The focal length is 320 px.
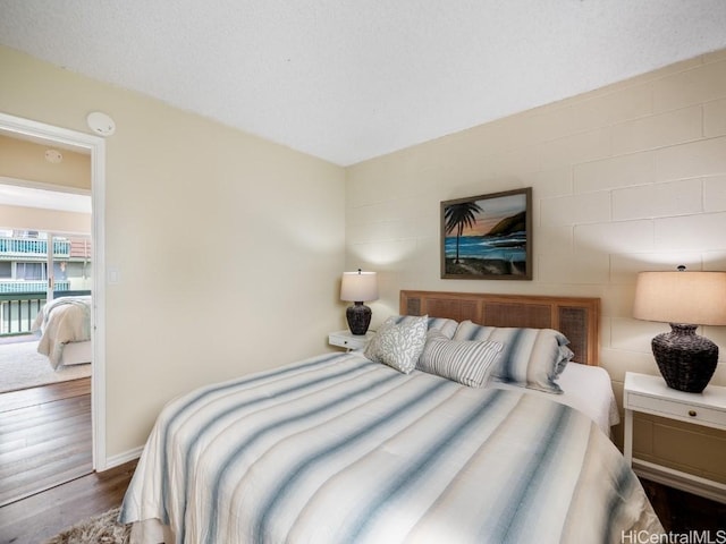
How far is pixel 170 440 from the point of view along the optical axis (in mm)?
1349

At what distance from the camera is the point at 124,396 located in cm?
217

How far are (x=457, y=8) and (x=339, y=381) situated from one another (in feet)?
6.36

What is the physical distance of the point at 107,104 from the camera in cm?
210

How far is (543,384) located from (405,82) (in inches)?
78.8

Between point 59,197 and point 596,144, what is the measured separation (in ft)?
22.8

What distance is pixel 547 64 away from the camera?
74.4 inches

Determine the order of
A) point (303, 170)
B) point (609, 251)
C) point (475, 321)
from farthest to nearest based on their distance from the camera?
point (303, 170) → point (475, 321) → point (609, 251)

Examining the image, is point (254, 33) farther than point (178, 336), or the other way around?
point (178, 336)

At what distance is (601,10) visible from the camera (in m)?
1.51

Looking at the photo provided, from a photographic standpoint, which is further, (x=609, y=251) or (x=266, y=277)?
(x=266, y=277)

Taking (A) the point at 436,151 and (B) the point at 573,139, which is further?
(A) the point at 436,151

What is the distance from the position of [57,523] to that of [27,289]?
23.5 ft

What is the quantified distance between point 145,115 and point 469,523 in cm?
287

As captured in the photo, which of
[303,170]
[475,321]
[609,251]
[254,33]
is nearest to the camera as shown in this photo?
[254,33]

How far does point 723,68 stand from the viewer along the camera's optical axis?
1.77 metres

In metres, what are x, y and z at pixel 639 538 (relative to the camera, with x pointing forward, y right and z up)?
(0.97, 0.83, -0.80)

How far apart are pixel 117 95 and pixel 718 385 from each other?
4069 mm

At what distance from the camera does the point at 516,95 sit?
222cm

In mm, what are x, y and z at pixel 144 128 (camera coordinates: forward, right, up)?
(2244, -1524, 1002)

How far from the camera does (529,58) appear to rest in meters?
1.84

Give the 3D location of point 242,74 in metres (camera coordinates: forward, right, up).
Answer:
(2.00, -0.75, 1.23)

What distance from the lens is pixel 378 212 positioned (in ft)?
11.1
